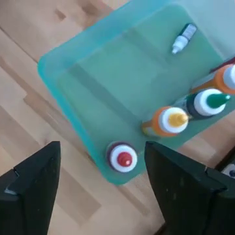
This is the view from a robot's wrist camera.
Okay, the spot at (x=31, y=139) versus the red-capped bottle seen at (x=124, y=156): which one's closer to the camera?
The red-capped bottle seen at (x=124, y=156) is closest.
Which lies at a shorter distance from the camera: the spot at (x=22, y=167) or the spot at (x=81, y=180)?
The spot at (x=22, y=167) is the nearer one.
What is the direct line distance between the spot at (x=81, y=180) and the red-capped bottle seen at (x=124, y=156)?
Estimated: 120 mm.
